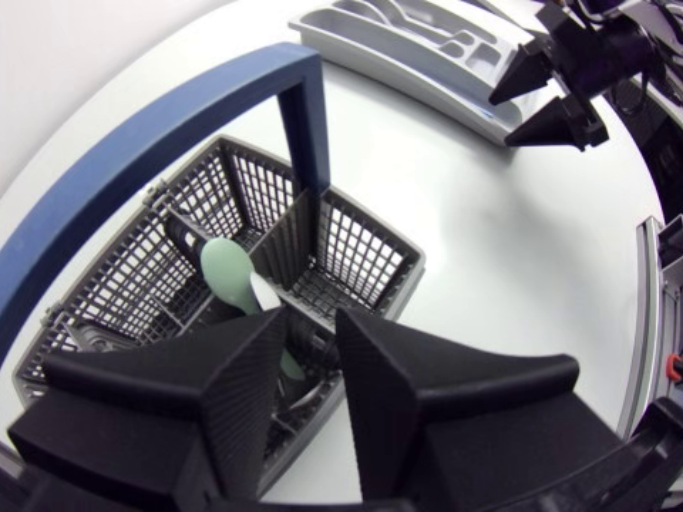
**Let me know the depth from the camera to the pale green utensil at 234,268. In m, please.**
It's 0.142m away.

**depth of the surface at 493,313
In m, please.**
Maybe 0.277m.

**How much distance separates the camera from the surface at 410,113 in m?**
Around 0.375m.

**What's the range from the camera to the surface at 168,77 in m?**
Roughly 0.385m.

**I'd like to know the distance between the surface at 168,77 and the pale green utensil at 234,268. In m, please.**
Best guess: 0.424m.

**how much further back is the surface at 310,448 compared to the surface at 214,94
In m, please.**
By about 0.148m.

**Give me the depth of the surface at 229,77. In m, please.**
Its depth is about 0.077m.

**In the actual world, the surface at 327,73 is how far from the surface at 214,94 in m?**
It comes to 0.389m.

